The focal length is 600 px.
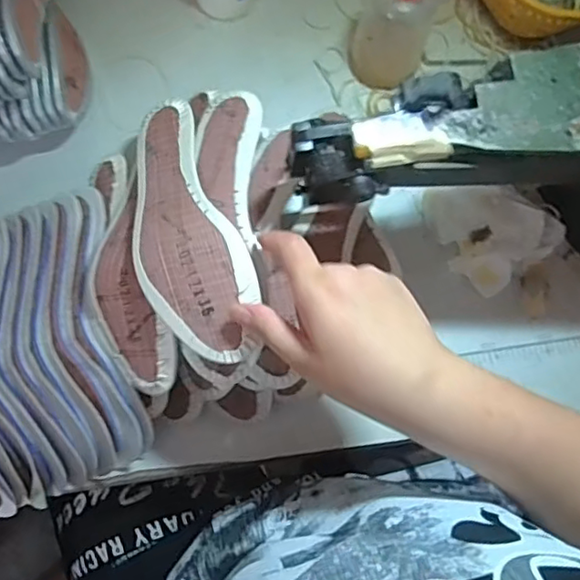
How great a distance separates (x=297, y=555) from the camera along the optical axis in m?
0.30

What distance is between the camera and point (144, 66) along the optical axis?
55.6 cm

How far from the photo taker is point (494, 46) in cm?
58.2

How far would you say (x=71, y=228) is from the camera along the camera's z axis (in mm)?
486

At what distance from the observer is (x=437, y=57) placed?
0.58m

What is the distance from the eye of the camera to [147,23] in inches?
22.12

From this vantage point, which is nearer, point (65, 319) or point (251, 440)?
point (65, 319)

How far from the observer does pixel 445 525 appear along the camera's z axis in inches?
11.93

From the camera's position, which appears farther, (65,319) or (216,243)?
(65,319)

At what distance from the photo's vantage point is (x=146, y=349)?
0.43 meters

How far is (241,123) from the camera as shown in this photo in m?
0.46

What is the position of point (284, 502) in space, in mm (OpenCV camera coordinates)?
(-6, 156, 442)

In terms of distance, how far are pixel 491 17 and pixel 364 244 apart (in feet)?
0.85

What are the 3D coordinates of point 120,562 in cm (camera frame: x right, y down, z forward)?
(-15.2, 24.1, 51.9)

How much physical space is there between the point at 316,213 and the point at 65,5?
317mm

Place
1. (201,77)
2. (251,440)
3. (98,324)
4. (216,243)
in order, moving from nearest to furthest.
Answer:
(216,243) < (98,324) < (251,440) < (201,77)

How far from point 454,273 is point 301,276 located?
0.759 ft

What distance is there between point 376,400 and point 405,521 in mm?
64

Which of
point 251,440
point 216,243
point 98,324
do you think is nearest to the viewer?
point 216,243

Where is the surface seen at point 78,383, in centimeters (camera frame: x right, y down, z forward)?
(-16.2, 7.1, 44.0)

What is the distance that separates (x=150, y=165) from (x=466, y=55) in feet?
1.07

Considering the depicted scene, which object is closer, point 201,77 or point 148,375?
point 148,375

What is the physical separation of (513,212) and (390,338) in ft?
0.86
